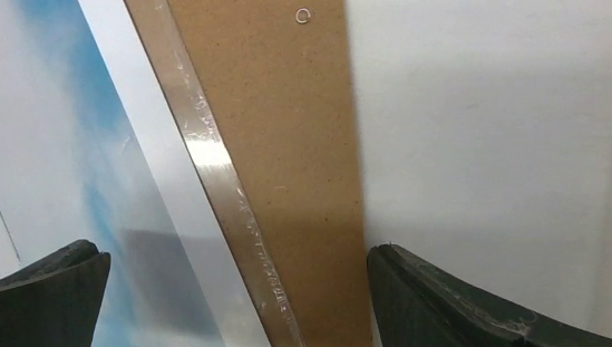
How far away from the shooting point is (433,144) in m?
0.15

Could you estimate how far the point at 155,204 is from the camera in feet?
0.52

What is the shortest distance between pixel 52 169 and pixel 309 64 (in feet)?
0.31

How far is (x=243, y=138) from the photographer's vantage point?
0.503ft

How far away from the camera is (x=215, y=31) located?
0.15 meters

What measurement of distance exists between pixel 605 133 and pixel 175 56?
0.419 ft

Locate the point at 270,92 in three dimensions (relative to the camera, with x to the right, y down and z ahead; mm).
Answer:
(-11, -25, 152)

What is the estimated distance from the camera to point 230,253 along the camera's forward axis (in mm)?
156

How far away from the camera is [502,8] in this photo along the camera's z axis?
0.14 m

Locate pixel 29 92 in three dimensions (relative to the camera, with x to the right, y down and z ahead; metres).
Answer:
(-0.097, -0.029, 0.160)

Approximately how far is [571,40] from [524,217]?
0.165 ft

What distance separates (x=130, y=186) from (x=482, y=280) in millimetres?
114

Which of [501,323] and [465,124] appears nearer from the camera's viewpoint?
[501,323]

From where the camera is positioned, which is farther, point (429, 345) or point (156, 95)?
point (156, 95)

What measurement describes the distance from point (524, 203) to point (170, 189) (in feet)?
0.35

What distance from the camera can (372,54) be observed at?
149mm

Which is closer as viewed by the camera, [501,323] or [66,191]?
[501,323]

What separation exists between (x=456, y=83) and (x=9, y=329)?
0.425ft

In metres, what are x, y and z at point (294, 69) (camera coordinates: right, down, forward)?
(-0.004, -0.032, 0.151)

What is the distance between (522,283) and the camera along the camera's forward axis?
5.83 inches

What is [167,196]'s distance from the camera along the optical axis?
157mm
